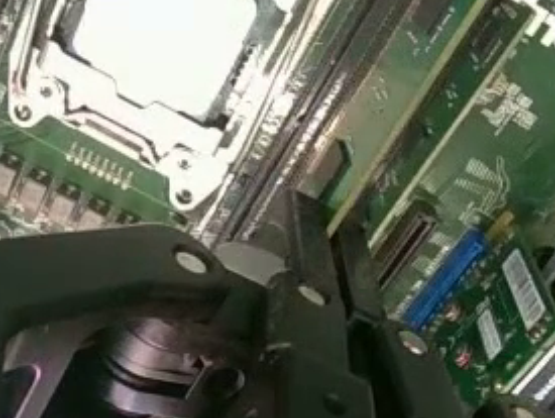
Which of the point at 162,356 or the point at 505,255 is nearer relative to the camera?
the point at 162,356

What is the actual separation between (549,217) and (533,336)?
0.04 m

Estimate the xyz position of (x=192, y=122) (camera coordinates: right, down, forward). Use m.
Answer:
(-0.025, -0.025, 0.241)

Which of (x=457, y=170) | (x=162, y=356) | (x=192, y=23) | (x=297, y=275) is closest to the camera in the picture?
(x=162, y=356)

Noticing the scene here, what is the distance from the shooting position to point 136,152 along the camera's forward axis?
0.25 m

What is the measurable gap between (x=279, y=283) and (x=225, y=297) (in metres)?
0.01

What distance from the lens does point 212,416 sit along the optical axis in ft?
0.37

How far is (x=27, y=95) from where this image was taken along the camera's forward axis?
9.62 inches

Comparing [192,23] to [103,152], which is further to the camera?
[103,152]

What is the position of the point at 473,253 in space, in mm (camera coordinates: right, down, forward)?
(60, 14, 248)

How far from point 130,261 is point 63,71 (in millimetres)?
141

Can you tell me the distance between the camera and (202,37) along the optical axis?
229 mm

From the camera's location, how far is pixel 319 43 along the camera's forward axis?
9.11 inches

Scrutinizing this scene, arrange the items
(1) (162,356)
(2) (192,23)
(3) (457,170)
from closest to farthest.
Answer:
(1) (162,356), (2) (192,23), (3) (457,170)

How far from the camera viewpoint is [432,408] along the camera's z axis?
11.3 centimetres

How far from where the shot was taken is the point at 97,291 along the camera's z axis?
10.0 cm

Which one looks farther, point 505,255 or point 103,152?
point 103,152

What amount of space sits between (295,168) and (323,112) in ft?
0.07

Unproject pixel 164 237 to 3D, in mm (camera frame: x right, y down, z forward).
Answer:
(-17, 4, 120)

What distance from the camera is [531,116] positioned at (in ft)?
0.78

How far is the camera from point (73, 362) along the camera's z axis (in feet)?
0.35

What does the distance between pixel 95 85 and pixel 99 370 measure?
0.474 ft
